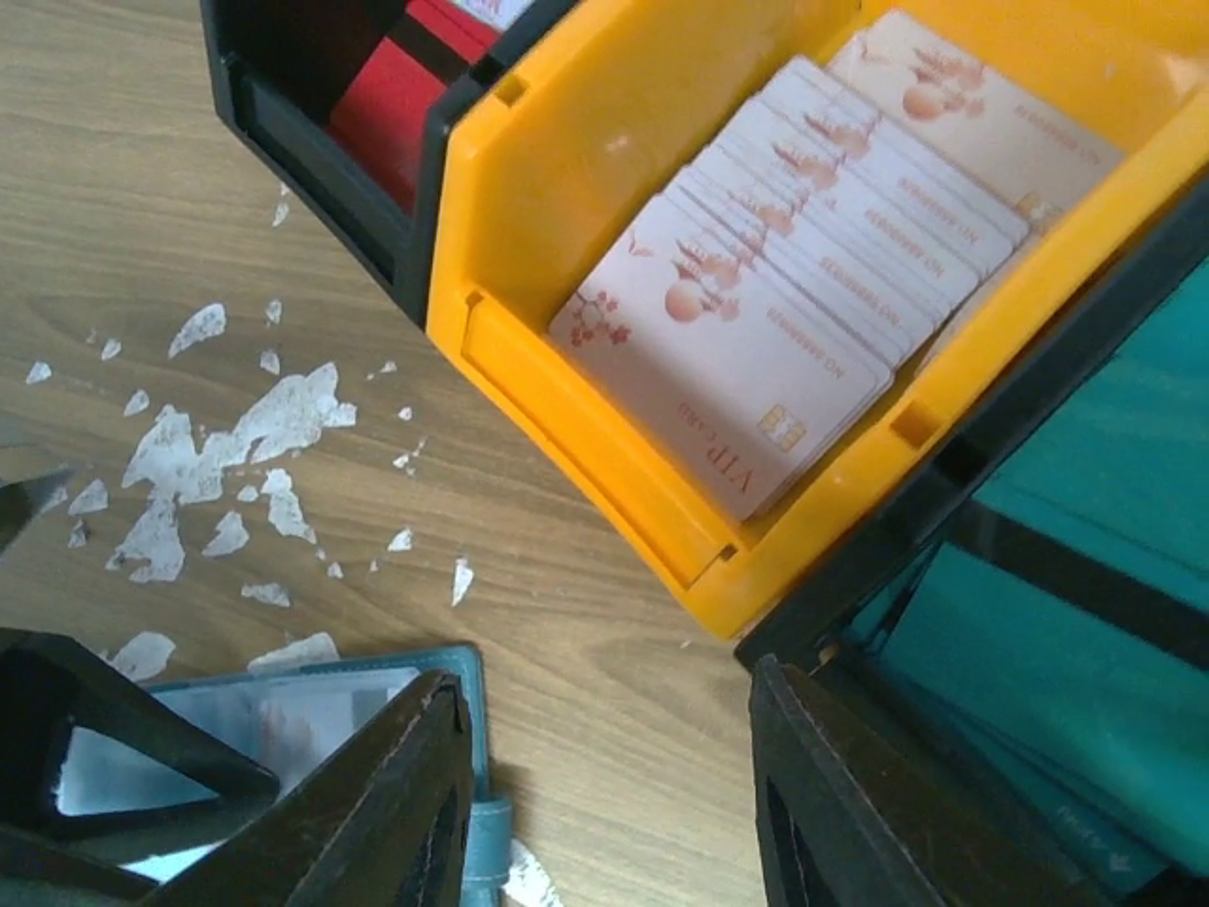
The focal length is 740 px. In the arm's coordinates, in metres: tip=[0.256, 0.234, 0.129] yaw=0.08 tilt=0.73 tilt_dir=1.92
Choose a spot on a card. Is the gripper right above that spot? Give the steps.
Card: pixel (737, 382)
Going straight down, the gripper lands at: (709, 671)
Gap right in the image ≈ 0.012 m
Gap up in the image ≈ 0.078 m
Image right, in the arm's axes = (cos(yaw), sin(yaw)) = (cos(0.08), sin(0.08)) = (0.997, 0.080)
Image up, in the arm's axes = (-sin(yaw), cos(yaw)) = (-0.080, 0.997)
Move = gap right * image right + gap up * image up = 0.012 * (0.997, 0.080) + 0.078 * (-0.080, 0.997) = (0.006, 0.079) m
New position = tip + move = (0.256, 0.234) + (0.006, 0.079) = (0.262, 0.313) m
Length of the move = sqrt(0.006^2 + 0.079^2) = 0.079 m
Lined up (within 0.02 m)? 0.079 >= 0.02, so no
